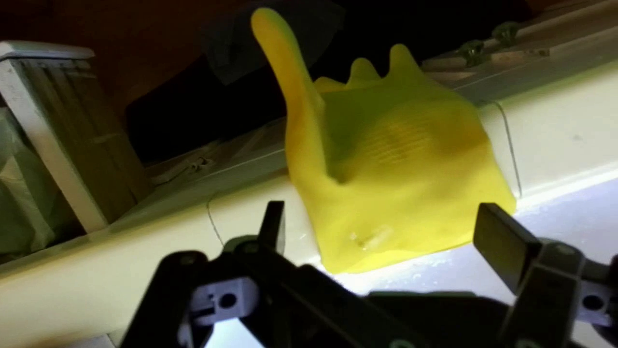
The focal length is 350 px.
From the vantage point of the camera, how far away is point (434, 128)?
0.171 meters

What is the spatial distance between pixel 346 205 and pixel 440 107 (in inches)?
2.65

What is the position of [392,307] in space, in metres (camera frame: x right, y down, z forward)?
(0.019, 0.032, 0.086)

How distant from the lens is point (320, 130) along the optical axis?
0.590 ft

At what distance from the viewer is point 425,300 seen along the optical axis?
0.308ft

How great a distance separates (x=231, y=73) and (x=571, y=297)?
0.934 meters

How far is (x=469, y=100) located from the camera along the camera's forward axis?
0.180m

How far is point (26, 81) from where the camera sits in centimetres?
27.8

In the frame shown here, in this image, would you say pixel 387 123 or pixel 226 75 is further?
pixel 226 75

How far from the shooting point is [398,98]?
0.632ft

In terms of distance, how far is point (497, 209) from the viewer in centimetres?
14.6

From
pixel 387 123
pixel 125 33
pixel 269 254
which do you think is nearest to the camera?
pixel 269 254

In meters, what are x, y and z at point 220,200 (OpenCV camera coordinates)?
(-0.048, 0.013, 0.186)

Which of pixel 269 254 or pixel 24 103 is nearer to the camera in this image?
pixel 269 254

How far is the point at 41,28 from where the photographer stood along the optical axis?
970 mm

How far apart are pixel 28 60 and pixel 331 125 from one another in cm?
26.8

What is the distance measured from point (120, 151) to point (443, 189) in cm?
32.9

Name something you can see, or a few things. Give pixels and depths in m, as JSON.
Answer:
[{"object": "yellow glove", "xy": [410, 193], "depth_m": 0.173}]
